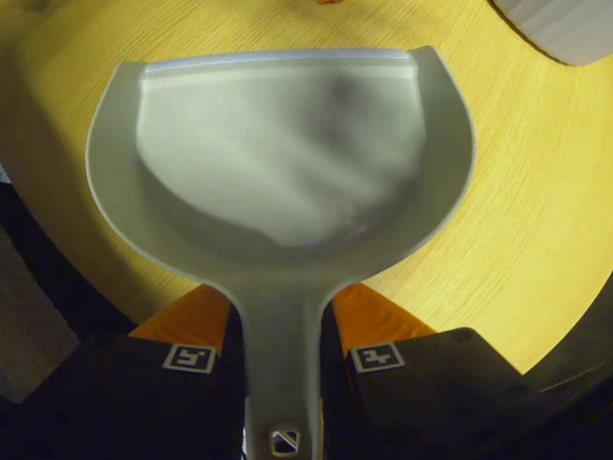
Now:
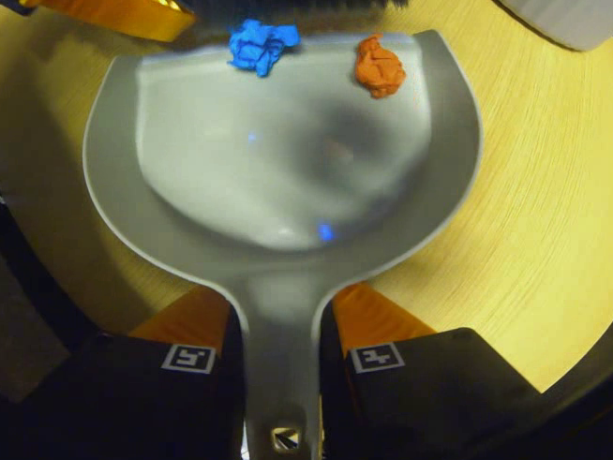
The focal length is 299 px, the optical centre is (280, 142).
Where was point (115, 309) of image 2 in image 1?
[127, 294]
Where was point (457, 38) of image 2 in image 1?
[457, 51]
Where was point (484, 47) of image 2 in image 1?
[481, 58]
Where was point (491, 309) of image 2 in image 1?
[464, 300]
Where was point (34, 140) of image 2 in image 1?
[39, 130]
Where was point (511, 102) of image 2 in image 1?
[499, 114]
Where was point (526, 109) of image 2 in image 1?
[513, 121]
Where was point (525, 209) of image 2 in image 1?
[501, 213]
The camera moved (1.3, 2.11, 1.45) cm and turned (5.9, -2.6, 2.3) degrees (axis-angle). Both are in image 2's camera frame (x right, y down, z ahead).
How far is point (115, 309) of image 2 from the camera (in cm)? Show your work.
Same point in image 1: (127, 294)
Lens distortion: too large to triangulate
Estimated depth: about 15.7 cm
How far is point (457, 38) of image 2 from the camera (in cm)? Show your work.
Same point in image 1: (457, 51)
Lens distortion: too large to triangulate
Estimated depth: about 20.0 cm
